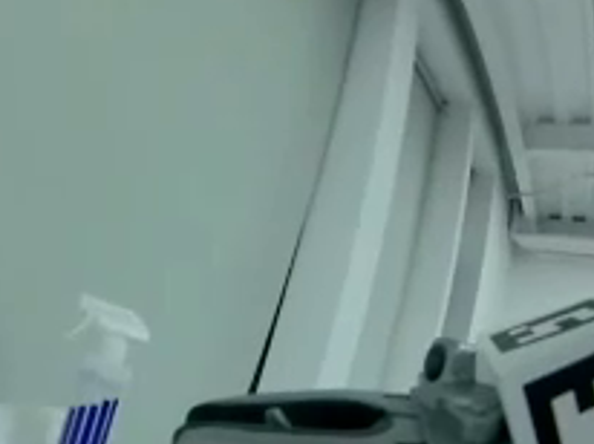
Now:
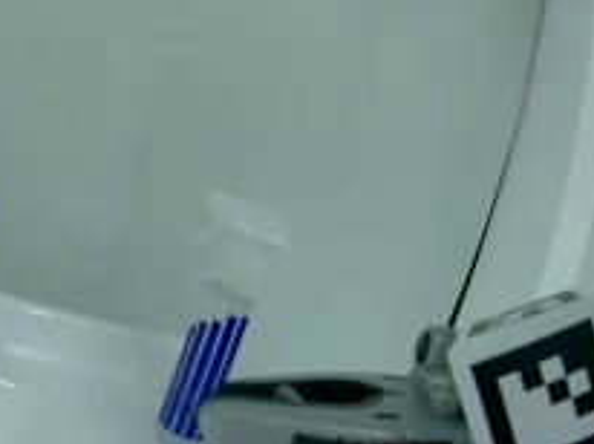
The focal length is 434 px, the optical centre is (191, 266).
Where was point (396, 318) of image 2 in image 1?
[219, 359]
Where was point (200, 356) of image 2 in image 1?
[81, 434]
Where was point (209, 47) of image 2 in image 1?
[56, 129]
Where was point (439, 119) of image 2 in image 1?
[252, 188]
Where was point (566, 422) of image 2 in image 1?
moved
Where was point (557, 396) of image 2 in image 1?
moved
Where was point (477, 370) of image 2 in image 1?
moved
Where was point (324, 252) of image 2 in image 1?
[156, 310]
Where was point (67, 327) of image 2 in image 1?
out of view
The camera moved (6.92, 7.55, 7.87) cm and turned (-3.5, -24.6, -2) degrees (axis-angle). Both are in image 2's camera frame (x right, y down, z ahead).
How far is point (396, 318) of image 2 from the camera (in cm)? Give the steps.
In image 1: (219, 359)
Lens distortion: too large to triangulate
Depth ≈ 99.3 cm
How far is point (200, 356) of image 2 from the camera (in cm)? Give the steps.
In image 1: (81, 434)
Lens distortion: too large to triangulate
Depth ≈ 40.7 cm
